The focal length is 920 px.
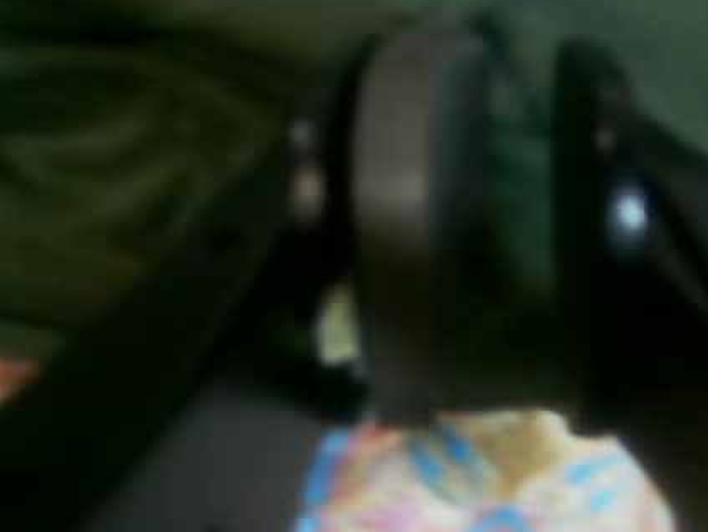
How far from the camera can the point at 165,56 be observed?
15.7cm

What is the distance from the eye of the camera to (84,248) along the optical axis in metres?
0.167

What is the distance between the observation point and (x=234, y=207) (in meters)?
0.092

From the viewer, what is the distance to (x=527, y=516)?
0.656 ft

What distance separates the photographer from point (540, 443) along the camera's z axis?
0.195m

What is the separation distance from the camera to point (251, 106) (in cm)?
15.7

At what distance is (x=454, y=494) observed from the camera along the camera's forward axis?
20.0 centimetres

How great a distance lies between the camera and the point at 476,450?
0.197m

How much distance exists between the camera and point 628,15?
165mm
